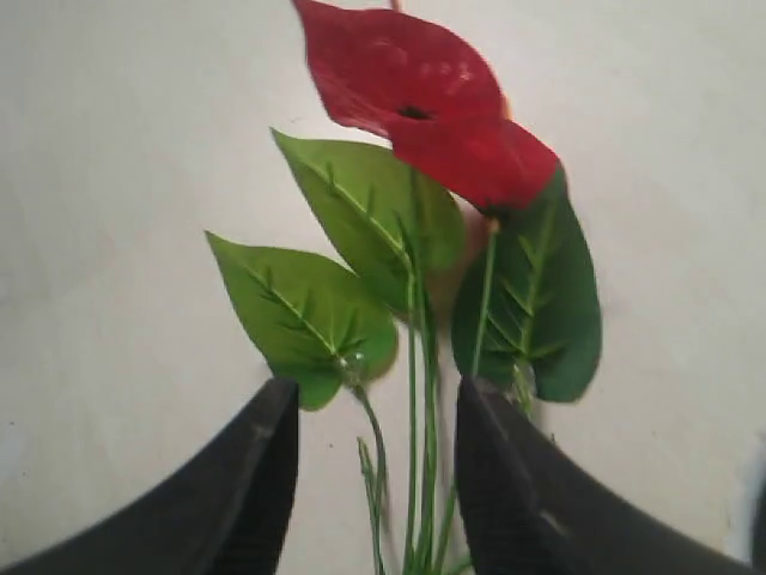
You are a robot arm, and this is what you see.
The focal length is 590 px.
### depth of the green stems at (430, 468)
It's about 28.8 centimeters away.

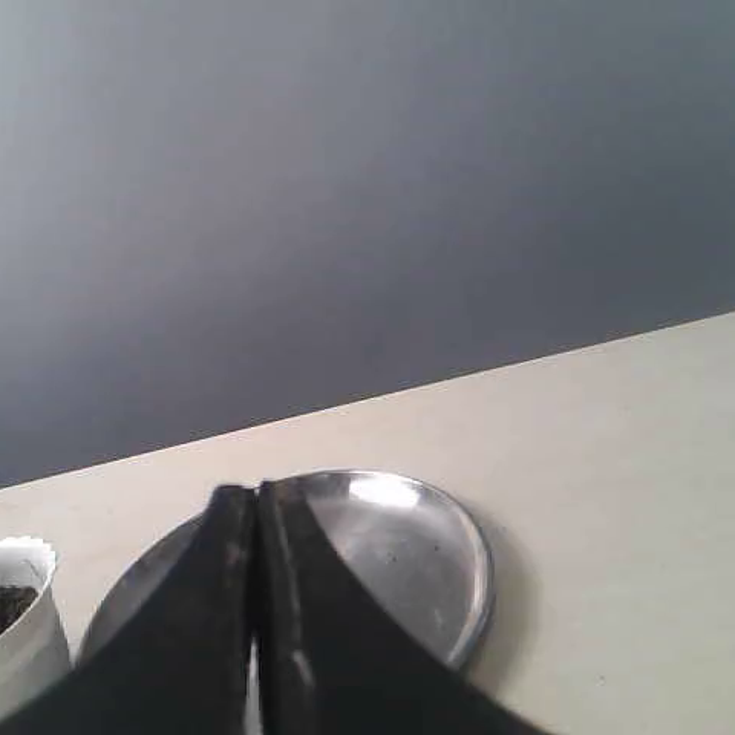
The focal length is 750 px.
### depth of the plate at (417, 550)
It's about 47.3 centimeters away.

